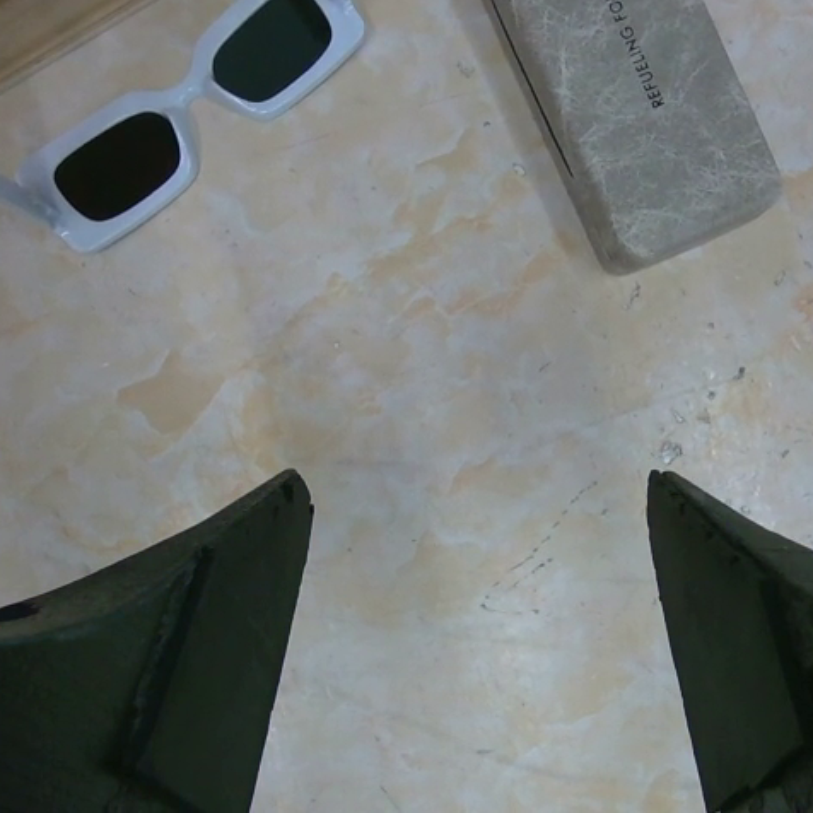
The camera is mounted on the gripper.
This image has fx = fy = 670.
The white-framed sunglasses near (x=128, y=164) vs. the grey marbled case near (x=637, y=122) — which is nearer the gripper?
the grey marbled case

